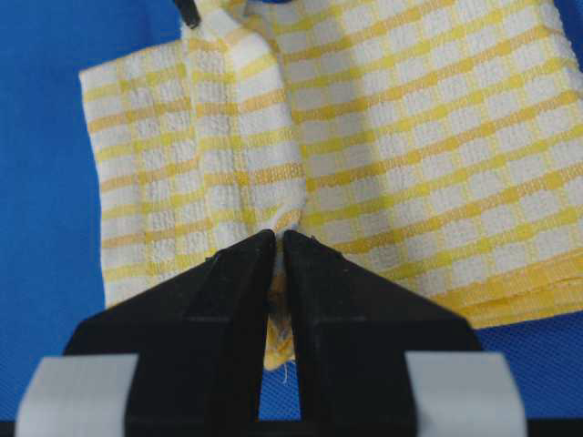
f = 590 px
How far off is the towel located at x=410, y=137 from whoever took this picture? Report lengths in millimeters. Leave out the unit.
216
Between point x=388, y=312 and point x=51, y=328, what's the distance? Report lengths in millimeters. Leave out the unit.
188
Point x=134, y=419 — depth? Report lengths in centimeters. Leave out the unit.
7.5
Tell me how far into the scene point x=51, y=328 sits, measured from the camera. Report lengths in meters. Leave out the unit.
0.241
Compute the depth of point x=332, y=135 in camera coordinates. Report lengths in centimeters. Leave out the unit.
22.2
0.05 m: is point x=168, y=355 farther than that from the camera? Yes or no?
yes
